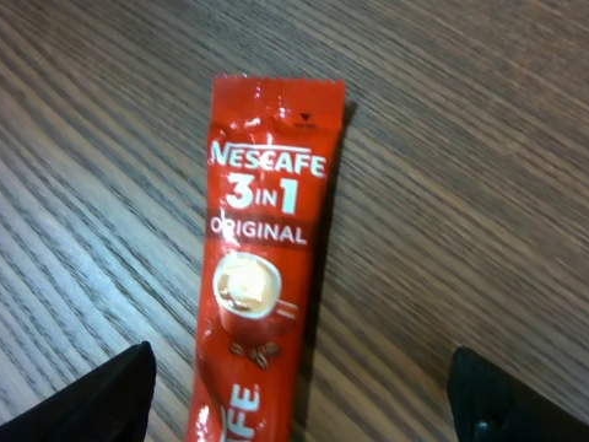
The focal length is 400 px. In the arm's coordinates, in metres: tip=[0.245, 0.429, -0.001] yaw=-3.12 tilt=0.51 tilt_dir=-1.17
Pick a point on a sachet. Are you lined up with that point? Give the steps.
Sachet: at (263, 246)
Where the gripper would land: (308, 354)
Offset right in the image ≈ -0.010 m
Offset up in the image ≈ 0.028 m
Image right, in the arm's axes = (cos(yaw), sin(yaw)) = (cos(-3.12), sin(-3.12)) = (-1.000, -0.022)
Image up, in the arm's axes = (-sin(yaw), cos(yaw)) = (0.022, -1.000)
Move = offset right × image right + offset up × image up = -0.010 × (-1.000, -0.022) + 0.028 × (0.022, -1.000) = (0.011, -0.028) m
New position = tip + move = (0.245, 0.429) + (0.011, -0.028) = (0.256, 0.401) m
Length of the move = √(0.011² + (-0.028)²) = 0.030 m
Lined up (within 0.02 m)? 0.030 ≥ 0.02, so no
